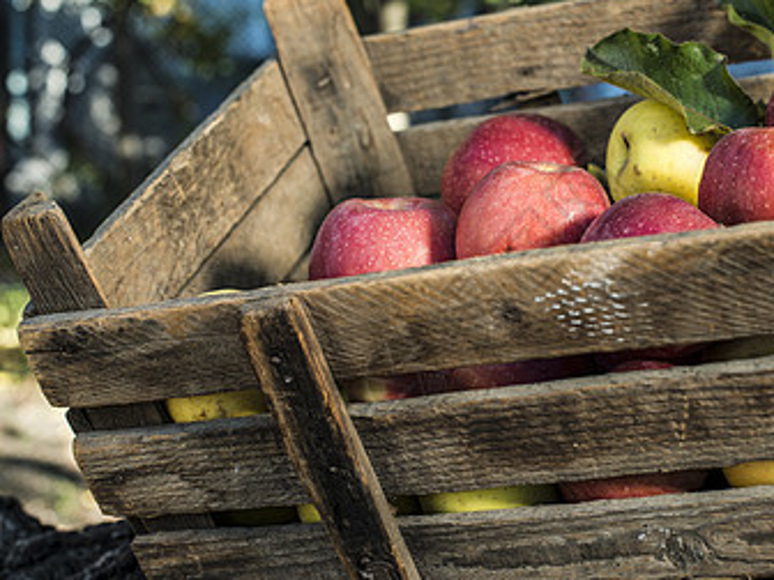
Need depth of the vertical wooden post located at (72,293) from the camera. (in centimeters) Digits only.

76.5

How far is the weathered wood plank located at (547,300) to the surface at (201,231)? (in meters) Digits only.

0.289

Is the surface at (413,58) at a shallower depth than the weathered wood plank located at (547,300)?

No

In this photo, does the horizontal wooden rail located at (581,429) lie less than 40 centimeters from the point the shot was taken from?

No

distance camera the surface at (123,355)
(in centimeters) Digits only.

74.7

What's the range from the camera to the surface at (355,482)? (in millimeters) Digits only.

730

